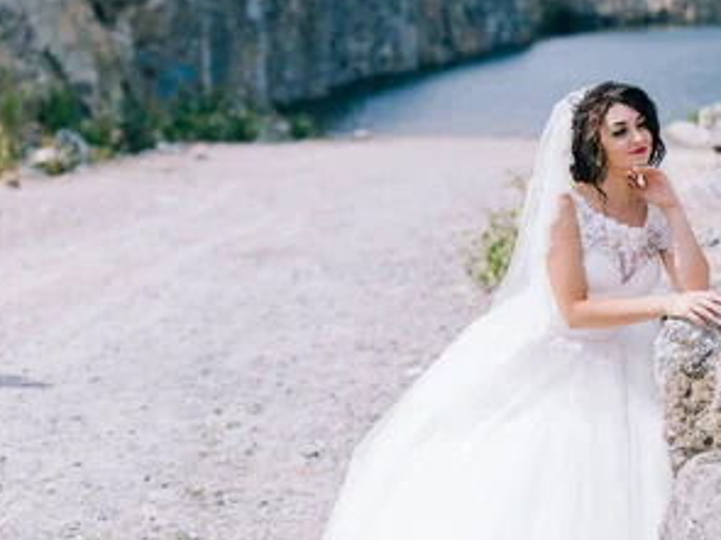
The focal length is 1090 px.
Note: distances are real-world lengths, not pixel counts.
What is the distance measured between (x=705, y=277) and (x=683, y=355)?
0.55 meters

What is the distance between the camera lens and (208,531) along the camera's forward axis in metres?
5.33

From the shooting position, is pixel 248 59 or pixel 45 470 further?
pixel 248 59

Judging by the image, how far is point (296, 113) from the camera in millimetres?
28942

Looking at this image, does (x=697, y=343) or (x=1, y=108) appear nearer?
(x=697, y=343)

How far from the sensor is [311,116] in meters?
28.7

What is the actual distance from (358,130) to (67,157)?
10.9 m

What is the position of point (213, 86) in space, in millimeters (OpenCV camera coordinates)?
(-3315, -4145, 24385)

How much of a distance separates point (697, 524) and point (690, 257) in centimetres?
104

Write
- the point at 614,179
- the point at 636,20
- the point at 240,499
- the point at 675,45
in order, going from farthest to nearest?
1. the point at 636,20
2. the point at 675,45
3. the point at 240,499
4. the point at 614,179

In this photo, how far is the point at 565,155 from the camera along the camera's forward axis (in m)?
3.98

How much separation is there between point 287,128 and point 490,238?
14.8 metres

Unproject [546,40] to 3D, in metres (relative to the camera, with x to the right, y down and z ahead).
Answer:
(8.63, -10.71, 50.64)

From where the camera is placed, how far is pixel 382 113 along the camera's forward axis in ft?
96.7

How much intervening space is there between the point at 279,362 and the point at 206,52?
17651 mm

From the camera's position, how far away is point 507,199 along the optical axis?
13801mm

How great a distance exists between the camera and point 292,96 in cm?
3013

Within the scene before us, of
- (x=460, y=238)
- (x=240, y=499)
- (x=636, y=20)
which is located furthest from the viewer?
(x=636, y=20)

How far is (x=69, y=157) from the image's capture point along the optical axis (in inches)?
662

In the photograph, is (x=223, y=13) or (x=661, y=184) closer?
(x=661, y=184)

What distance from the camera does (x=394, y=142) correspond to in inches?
895

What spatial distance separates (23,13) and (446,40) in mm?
24105

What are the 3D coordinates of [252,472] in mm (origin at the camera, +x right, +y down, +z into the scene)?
(-600, 1125, 6091)
